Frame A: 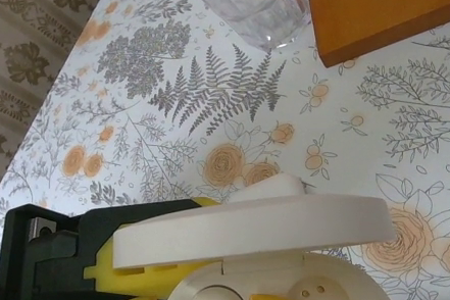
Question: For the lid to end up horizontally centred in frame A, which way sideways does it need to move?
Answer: left

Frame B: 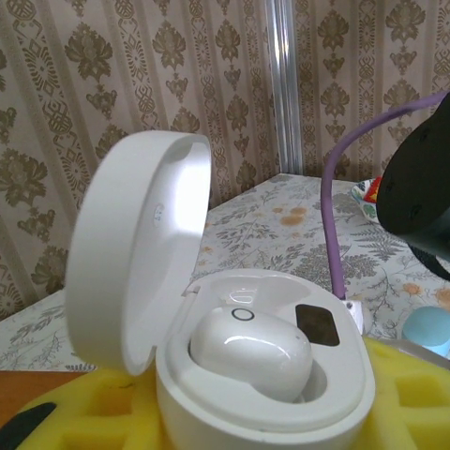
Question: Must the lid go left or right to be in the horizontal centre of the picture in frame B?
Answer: right

